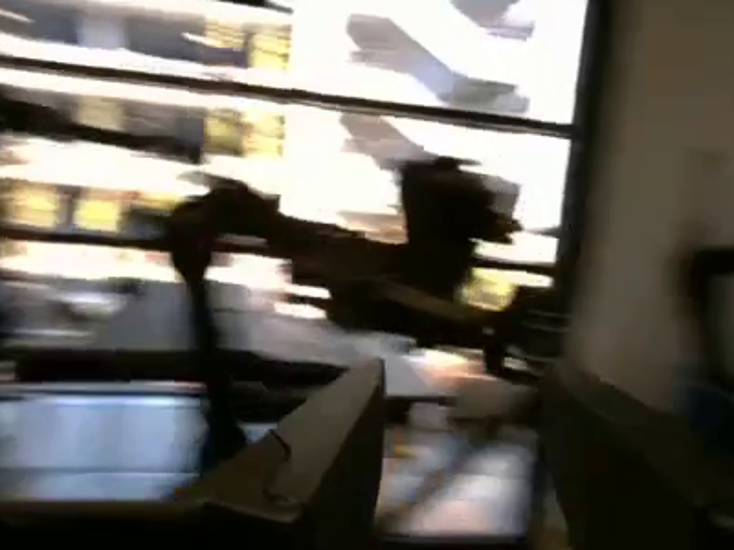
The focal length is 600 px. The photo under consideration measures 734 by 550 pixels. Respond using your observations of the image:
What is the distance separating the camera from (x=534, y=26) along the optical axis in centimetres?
132.1

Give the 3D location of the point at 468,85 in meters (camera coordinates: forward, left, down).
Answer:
(1.333, -0.232, -0.429)

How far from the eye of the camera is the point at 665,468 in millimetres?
64

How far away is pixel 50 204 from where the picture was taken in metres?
1.14

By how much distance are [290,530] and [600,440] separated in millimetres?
46

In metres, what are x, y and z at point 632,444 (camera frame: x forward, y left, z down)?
(0.070, -0.032, 0.021)

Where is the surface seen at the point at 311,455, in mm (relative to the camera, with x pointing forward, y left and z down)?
(68, 6, 21)

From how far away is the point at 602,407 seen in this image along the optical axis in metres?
0.08

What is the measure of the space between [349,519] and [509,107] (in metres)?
1.36

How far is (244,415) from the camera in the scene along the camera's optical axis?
61.2 cm

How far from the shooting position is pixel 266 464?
67 mm

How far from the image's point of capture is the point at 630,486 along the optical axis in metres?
0.07

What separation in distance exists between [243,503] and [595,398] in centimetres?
5.3

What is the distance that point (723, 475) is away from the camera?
0.06 metres

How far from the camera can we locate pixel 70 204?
1142mm
